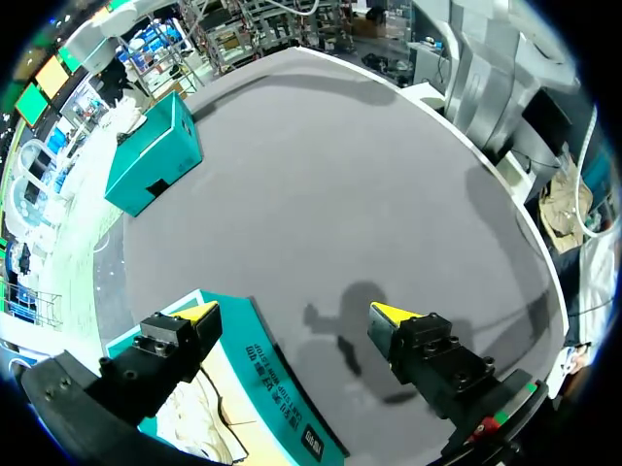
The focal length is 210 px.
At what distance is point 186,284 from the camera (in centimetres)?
37.0

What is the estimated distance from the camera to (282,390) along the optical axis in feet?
0.74

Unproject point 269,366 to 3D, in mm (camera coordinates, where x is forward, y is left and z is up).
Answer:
(246, 50, -191)

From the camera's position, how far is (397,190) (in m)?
0.36

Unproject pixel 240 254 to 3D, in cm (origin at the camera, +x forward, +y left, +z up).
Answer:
(37.2, 12.0, -4.2)

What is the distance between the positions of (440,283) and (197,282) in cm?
45.3

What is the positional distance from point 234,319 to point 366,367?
215 mm

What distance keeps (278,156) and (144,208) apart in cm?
44.4

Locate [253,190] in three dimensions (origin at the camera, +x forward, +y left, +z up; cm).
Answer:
(42.0, 10.9, 8.9)

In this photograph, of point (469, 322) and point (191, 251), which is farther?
point (191, 251)

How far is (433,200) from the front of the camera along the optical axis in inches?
13.39

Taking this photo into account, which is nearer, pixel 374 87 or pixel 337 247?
pixel 337 247

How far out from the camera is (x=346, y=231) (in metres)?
0.35

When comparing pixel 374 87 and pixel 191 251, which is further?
pixel 374 87

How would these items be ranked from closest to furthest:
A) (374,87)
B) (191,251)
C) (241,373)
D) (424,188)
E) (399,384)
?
(241,373)
(399,384)
(424,188)
(191,251)
(374,87)

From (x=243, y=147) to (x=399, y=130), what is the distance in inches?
15.54

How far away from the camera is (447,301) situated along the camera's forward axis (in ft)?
0.89

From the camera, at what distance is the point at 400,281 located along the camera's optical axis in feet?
0.99

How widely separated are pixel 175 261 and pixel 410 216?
1.627 ft

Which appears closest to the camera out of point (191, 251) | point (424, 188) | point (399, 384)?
point (399, 384)

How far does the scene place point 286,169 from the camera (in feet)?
1.39

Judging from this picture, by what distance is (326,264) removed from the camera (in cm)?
33.7

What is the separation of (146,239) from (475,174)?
33.50 inches
